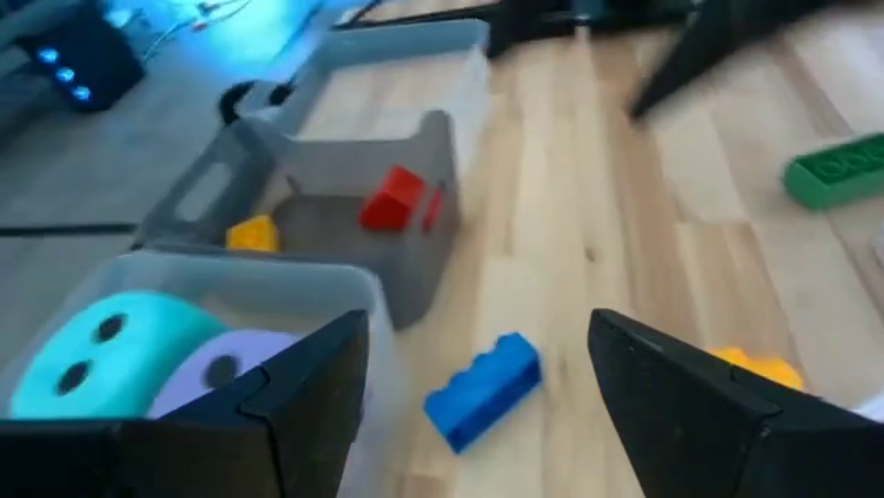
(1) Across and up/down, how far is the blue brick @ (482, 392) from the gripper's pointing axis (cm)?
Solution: right 0.9 cm, down 8.7 cm
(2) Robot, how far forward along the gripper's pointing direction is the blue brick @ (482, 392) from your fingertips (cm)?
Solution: roughly 9.1 cm
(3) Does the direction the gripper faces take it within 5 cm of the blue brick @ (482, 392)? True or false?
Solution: false
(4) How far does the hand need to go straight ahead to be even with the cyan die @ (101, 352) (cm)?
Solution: roughly 9.3 cm
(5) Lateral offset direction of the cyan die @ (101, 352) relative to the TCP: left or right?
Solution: left
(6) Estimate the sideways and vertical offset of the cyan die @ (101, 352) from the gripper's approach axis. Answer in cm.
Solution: left 18.1 cm, down 6.6 cm
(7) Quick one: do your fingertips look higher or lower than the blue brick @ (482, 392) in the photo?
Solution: higher
